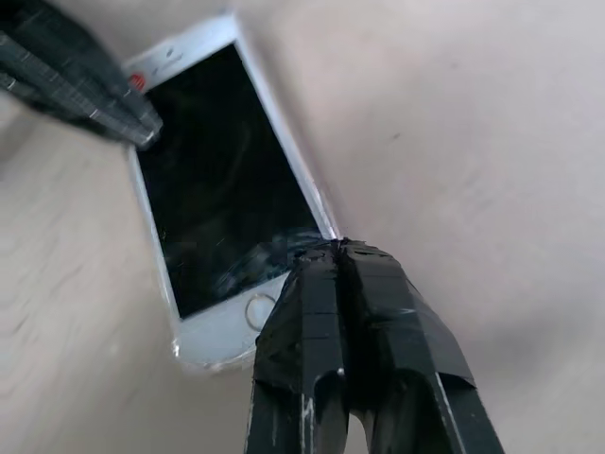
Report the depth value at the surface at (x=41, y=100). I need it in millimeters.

105 millimeters.

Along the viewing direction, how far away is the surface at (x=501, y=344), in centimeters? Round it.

9 centimeters.

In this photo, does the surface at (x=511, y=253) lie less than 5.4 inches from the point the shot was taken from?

Yes.

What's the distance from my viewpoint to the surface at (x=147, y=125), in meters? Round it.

0.12 meters.

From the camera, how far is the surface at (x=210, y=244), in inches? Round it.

4 inches.

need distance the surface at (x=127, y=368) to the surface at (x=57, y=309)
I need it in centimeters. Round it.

3 centimeters.

